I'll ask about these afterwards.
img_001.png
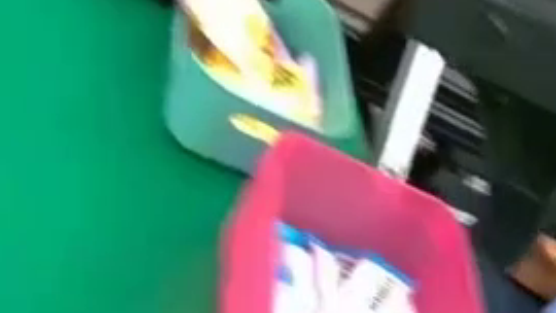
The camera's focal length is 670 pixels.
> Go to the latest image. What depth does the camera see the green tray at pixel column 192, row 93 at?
371 millimeters.
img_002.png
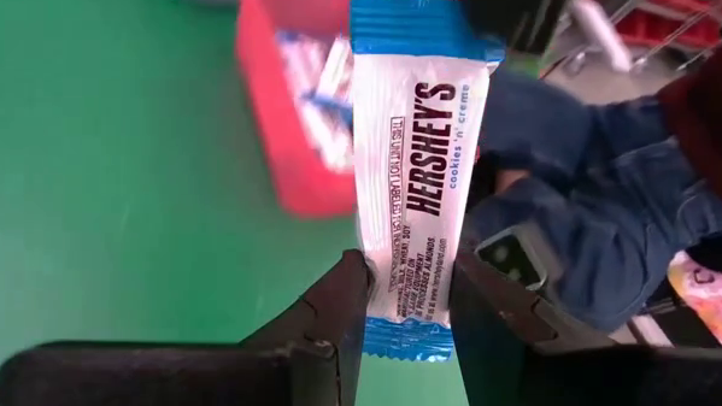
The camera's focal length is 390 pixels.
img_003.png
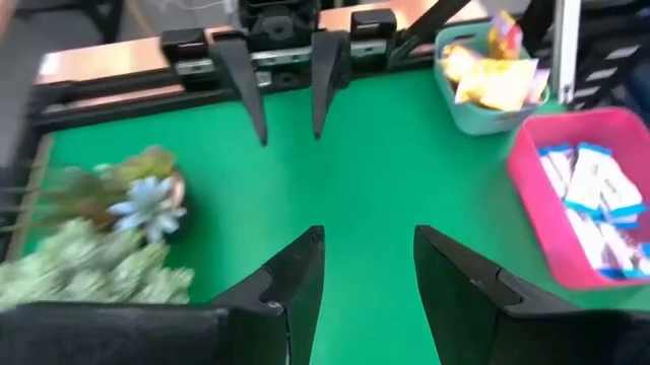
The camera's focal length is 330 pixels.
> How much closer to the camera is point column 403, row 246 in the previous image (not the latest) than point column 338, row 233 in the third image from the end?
296 millimeters.
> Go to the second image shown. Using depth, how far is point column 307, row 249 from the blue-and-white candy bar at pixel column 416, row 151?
167 millimeters.
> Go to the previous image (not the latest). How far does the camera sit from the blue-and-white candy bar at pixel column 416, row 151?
91 millimeters.
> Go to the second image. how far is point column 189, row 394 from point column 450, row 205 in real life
71 millimeters.
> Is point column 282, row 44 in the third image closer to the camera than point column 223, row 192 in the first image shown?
Yes.
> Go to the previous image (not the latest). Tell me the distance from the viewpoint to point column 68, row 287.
176 millimeters.
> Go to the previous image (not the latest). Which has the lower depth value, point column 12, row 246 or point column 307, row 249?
Point column 12, row 246.
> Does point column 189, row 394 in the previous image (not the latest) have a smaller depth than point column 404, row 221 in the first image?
Yes.
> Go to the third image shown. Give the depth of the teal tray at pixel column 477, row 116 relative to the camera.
392 millimeters.
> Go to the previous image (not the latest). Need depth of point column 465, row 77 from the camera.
83 millimeters.
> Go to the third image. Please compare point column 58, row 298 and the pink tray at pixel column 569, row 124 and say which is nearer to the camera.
Point column 58, row 298.
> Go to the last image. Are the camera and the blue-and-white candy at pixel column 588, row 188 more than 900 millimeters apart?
No.
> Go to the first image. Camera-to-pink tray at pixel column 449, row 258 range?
370 millimeters.
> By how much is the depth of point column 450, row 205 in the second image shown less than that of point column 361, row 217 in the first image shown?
294 millimeters.
